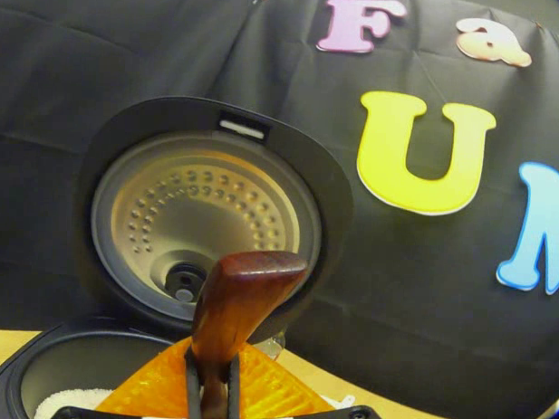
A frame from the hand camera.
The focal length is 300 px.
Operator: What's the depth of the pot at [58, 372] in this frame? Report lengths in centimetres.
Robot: 14.0
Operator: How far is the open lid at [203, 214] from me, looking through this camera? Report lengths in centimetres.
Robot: 21.6
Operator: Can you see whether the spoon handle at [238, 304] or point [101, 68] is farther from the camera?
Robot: point [101, 68]
